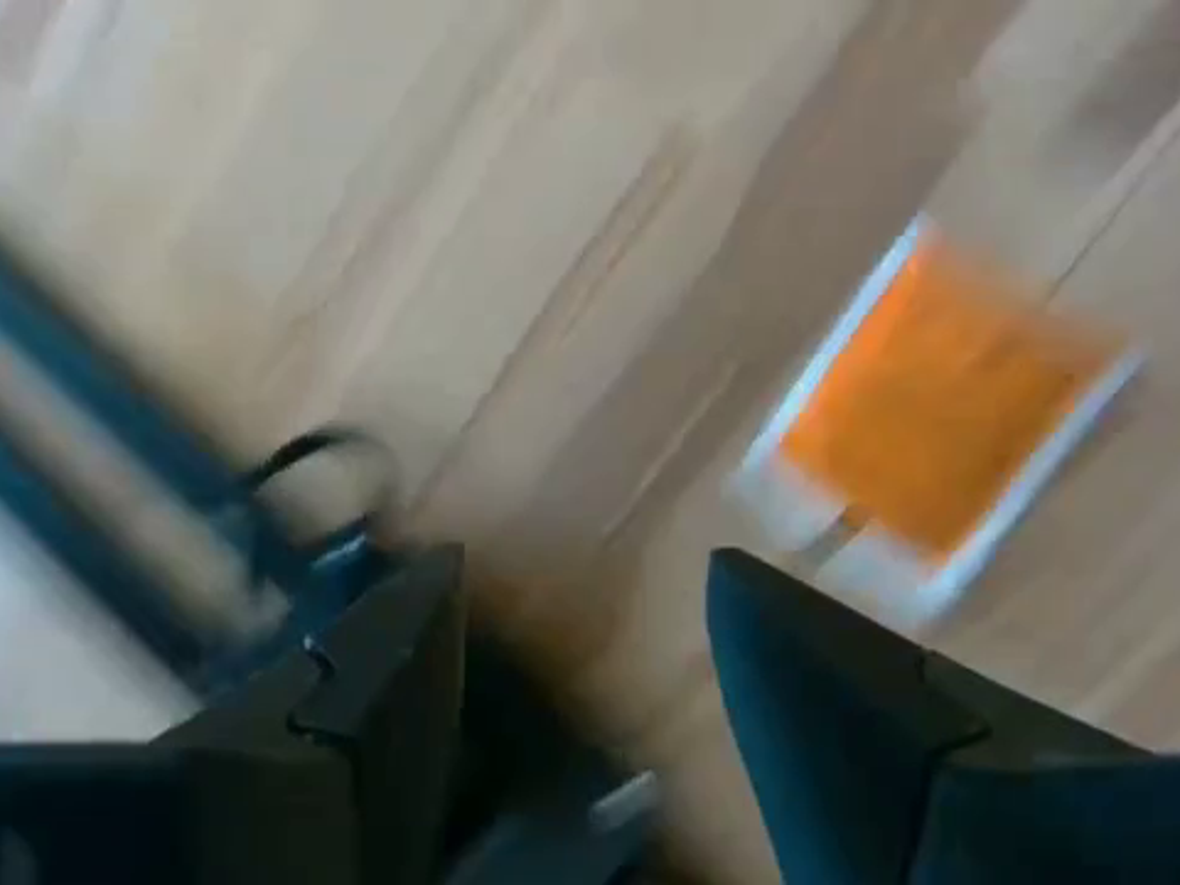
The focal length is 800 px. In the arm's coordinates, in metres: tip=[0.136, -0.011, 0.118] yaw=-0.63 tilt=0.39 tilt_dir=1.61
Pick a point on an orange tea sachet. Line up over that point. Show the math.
Orange tea sachet: pixel (940, 424)
Spot straight below the gripper: (677, 496)
Error right in the picture ~ 0.071 m
Error up in the picture ~ 0.021 m
Picture right, in the arm's axes = (cos(yaw), sin(yaw)) = (cos(-0.63), sin(-0.63)) = (0.808, -0.589)
Picture up, in the arm's axes = (-sin(yaw), cos(yaw)) = (0.589, 0.808)
Move = error right * picture right + error up * picture up = 0.071 * (0.808, -0.589) + 0.021 * (0.589, 0.808) = (0.070, -0.025) m
Target = tip + move = (0.136, -0.011) + (0.070, -0.025) = (0.206, -0.036) m
Length of the move = sqrt(0.070**2 + (-0.025)**2) = 0.074 m
Lined up before the move (within 0.02 m)? 0.074 >= 0.02, so no
